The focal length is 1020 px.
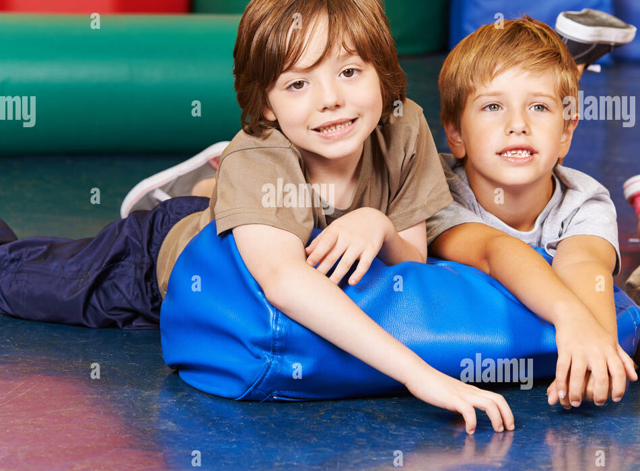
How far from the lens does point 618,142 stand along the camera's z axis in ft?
9.60

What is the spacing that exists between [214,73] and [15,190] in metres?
0.68

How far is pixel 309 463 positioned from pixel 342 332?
17 cm

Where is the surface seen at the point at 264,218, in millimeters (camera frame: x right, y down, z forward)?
(-67, -21, 1233)

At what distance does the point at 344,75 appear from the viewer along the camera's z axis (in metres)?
1.33

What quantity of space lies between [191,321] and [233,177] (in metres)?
0.20

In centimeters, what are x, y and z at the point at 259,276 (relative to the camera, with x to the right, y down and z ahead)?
(-7, 5, 124)

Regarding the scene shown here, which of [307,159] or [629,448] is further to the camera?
[307,159]

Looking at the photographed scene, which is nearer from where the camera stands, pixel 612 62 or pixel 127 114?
pixel 127 114

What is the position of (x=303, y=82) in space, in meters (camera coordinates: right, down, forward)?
(-0.02, -0.20, 1.31)

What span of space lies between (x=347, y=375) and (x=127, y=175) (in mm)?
1396

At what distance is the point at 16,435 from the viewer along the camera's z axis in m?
1.17

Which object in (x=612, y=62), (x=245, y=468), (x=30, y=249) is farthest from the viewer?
(x=612, y=62)

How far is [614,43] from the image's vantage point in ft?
6.67

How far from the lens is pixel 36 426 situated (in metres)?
1.19

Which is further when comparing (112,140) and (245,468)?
(112,140)

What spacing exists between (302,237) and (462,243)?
12.8 inches

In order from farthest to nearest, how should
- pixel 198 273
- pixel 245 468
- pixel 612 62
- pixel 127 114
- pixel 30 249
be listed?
pixel 612 62
pixel 127 114
pixel 30 249
pixel 198 273
pixel 245 468

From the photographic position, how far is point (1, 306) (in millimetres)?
1598

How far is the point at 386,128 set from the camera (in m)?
1.45

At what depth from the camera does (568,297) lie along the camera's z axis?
1290mm

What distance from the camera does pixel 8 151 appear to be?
2.67 meters

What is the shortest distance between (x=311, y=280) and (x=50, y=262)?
1.91 feet
